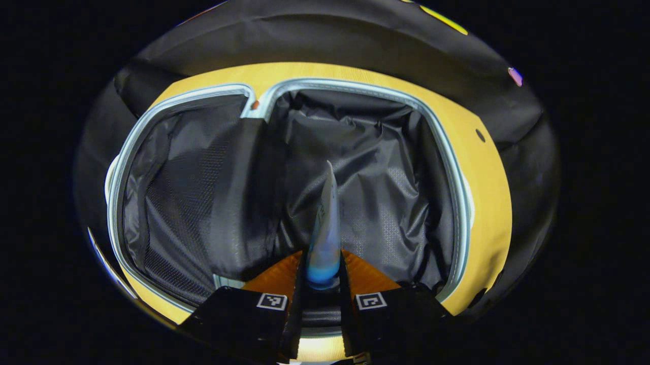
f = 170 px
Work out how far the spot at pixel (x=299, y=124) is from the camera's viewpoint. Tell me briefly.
The spot at pixel (x=299, y=124) sits 8.0 inches from the camera.
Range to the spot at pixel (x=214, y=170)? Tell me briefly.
From the lens, the spot at pixel (x=214, y=170) is about 5.2 inches away.
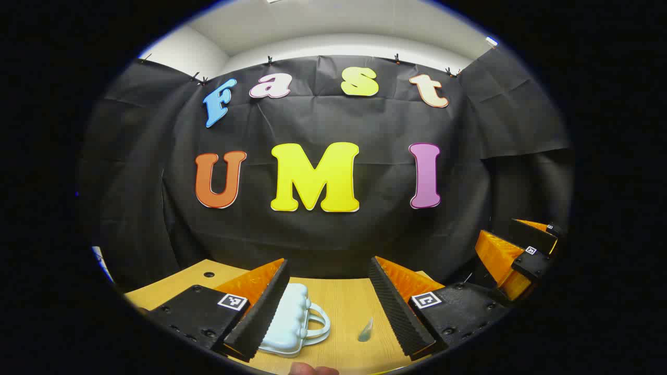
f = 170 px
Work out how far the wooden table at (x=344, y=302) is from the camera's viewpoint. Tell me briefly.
The wooden table at (x=344, y=302) sits 14.4 inches from the camera.
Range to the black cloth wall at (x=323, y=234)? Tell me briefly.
From the lens, the black cloth wall at (x=323, y=234) is about 21.5 inches away.
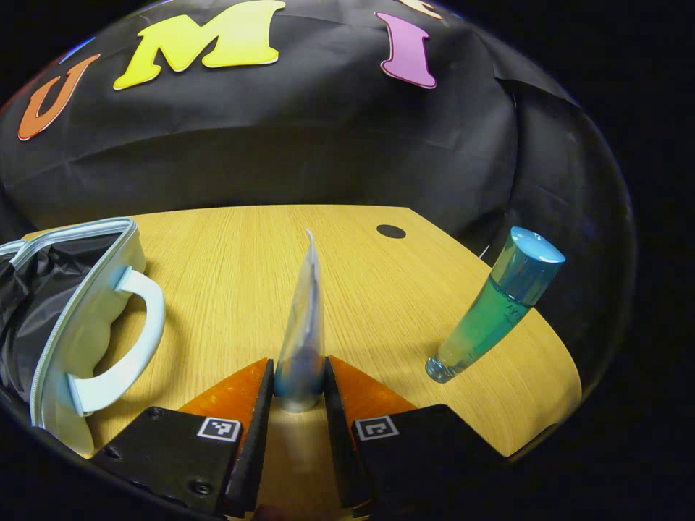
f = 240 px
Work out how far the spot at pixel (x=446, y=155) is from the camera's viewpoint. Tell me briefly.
The spot at pixel (x=446, y=155) sits 19.2 inches from the camera.
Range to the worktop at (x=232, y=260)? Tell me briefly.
From the lens, the worktop at (x=232, y=260) is about 10.0 inches away.
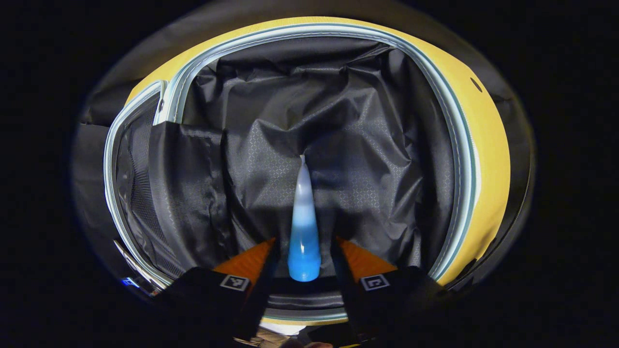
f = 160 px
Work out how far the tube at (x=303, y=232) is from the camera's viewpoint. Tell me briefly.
The tube at (x=303, y=232) sits 4.7 inches from the camera.
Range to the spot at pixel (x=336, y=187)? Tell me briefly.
From the lens, the spot at pixel (x=336, y=187) is about 5.3 inches away.
